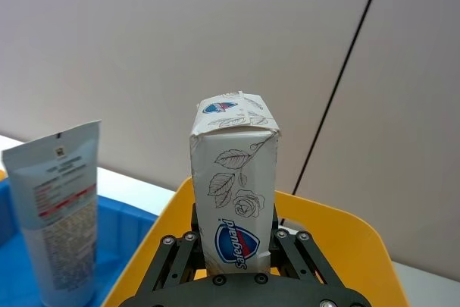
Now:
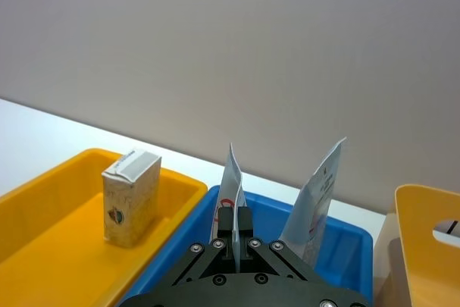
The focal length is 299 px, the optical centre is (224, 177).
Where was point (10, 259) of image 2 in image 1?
out of view
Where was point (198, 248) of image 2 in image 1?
on the gripper
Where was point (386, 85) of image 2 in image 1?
[215, 77]
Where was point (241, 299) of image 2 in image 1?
on the gripper
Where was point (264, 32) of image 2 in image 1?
[98, 12]
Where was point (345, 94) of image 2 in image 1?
[181, 83]
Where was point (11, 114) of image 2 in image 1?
out of view
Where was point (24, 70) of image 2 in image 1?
out of view
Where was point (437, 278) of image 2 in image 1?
hidden
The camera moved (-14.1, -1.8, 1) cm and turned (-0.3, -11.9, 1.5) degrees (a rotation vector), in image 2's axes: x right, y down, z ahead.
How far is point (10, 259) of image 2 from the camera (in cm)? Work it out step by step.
In image 1: out of view, so can't triangulate
Depth by eye ≈ 30.8 cm
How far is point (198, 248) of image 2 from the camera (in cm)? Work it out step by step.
In image 1: it moves with the camera, so can't triangulate
Depth by eye ≈ 15.0 cm
